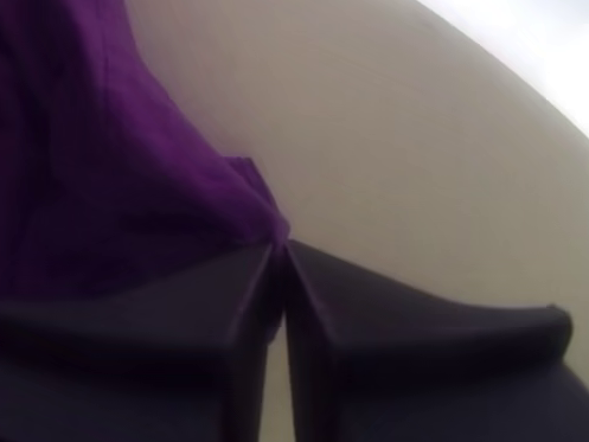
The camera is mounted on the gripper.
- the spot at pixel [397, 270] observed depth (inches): 10.3
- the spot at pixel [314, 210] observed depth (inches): 10.3
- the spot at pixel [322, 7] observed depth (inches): 13.6
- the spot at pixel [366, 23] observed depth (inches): 14.1
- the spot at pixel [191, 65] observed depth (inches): 10.7
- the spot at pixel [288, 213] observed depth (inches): 10.0
